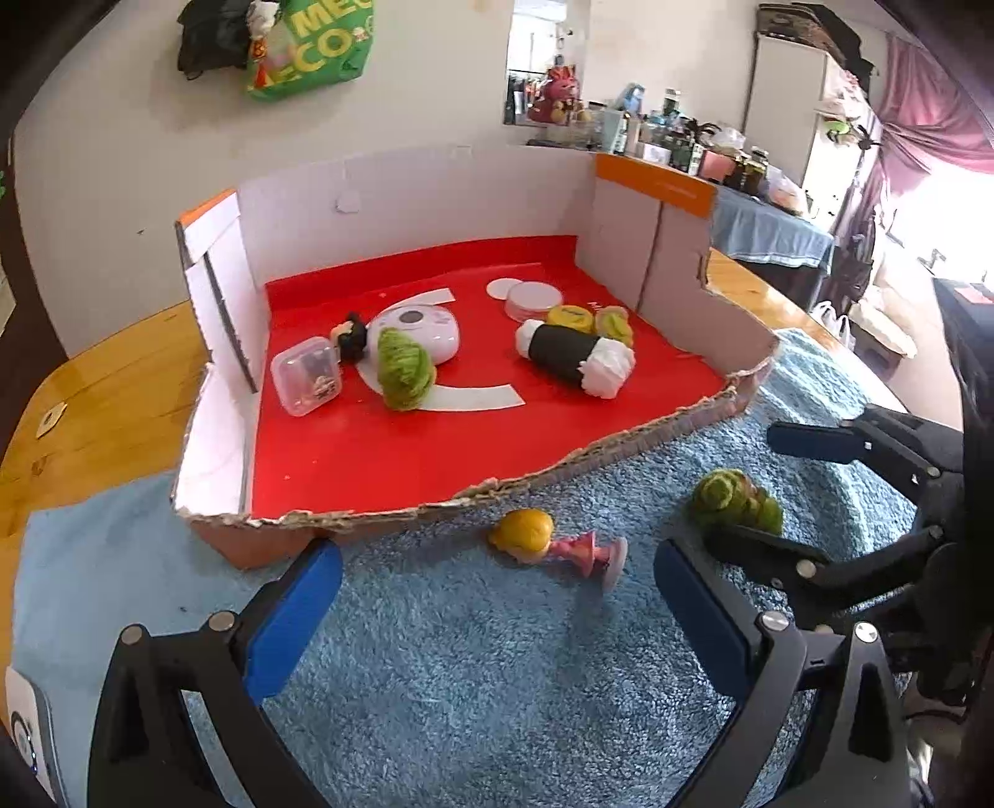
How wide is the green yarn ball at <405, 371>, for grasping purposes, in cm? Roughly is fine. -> 3cm.
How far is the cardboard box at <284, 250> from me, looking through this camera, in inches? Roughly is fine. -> 8in.
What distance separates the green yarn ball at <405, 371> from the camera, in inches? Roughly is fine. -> 6in.
